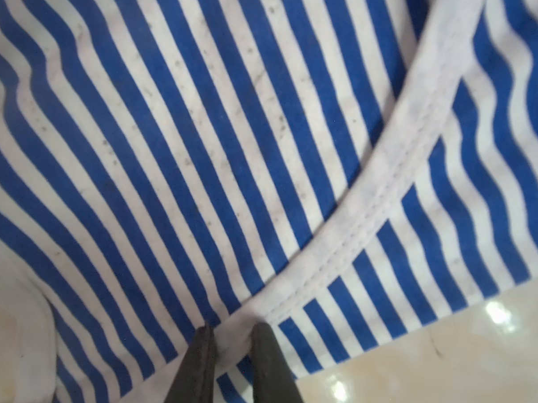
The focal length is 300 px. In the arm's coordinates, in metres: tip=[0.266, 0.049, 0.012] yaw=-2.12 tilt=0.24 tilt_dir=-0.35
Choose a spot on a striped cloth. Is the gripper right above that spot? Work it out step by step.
Striped cloth: pixel (315, 127)
Spot straight below the gripper: (226, 349)
Error right in the picture ≈ 0.025 m
Error up in the picture ≈ 0.065 m
Picture right, in the arm's axes = (cos(yaw), sin(yaw)) = (cos(-2.12), sin(-2.12)) = (-0.522, -0.853)
Picture up, in the arm's axes = (-sin(yaw), cos(yaw)) = (0.853, -0.522)
Move = error right * picture right + error up * picture up = 0.025 * (-0.522, -0.853) + 0.065 * (0.853, -0.522) = (0.042, -0.055) m
New position = tip + move = (0.266, 0.049) + (0.042, -0.055) = (0.308, -0.006) m
Length of the move = sqrt(0.042^2 + (-0.055)^2) = 0.069 m
Lined up (within 0.02 m)? 0.069 >= 0.02, so no
